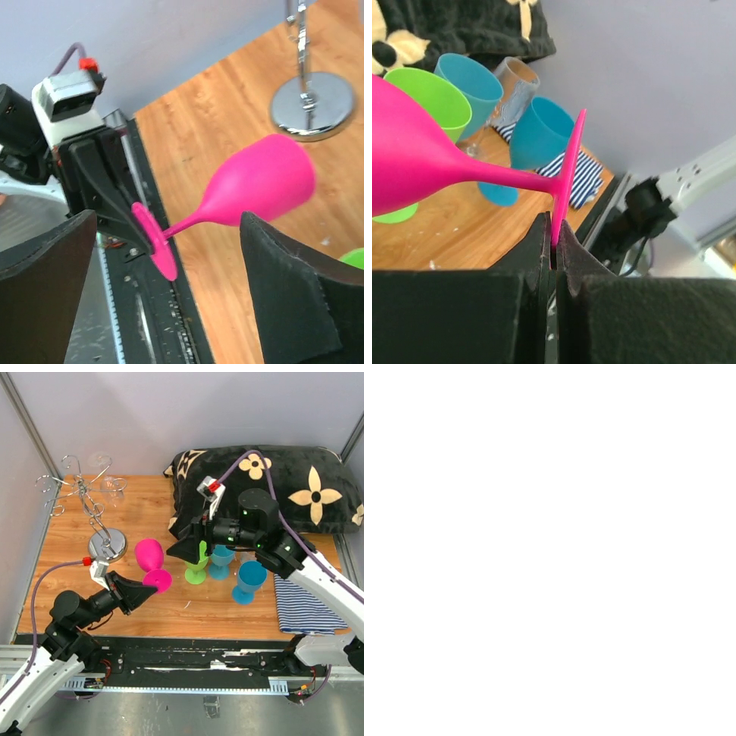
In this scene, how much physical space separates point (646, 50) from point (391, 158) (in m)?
0.738

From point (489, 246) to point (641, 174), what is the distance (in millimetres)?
561

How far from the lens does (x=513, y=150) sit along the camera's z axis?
16.98 inches

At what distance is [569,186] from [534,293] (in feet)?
0.303

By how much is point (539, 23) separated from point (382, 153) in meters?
0.641

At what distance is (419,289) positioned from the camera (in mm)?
33

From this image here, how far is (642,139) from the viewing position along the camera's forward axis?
2.658ft

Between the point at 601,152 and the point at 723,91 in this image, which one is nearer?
the point at 723,91

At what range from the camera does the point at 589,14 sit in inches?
29.18

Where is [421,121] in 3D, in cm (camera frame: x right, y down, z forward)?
(-6.1, -2.8, 13.5)

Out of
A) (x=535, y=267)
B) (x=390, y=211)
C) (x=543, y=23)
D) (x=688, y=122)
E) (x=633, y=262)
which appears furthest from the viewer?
(x=688, y=122)

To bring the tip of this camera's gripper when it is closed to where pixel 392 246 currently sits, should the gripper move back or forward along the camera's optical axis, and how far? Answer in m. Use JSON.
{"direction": "forward", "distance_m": 0.190}

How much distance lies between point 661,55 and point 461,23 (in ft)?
1.585

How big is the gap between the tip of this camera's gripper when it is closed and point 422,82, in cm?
23.8

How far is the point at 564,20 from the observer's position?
2.523 ft

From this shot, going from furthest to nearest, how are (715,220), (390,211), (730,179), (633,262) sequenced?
1. (715,220)
2. (633,262)
3. (730,179)
4. (390,211)

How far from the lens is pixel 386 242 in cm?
33.8

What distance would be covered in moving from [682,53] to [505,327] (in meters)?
0.801

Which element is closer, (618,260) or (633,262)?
(618,260)

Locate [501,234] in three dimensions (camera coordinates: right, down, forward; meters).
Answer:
(-0.079, 0.079, 0.446)

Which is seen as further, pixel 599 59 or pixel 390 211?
pixel 599 59

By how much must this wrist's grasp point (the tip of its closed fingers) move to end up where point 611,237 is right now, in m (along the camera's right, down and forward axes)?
(0.112, 0.087, 0.426)

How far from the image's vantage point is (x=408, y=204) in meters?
0.144

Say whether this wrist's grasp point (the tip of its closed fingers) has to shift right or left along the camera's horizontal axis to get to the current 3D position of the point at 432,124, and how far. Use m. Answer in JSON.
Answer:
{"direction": "left", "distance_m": 0.058}

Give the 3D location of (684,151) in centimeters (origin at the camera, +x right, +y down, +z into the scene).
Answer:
(34.4, -8.1, 77.9)

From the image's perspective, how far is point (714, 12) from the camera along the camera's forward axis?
644 millimetres

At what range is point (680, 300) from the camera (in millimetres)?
32
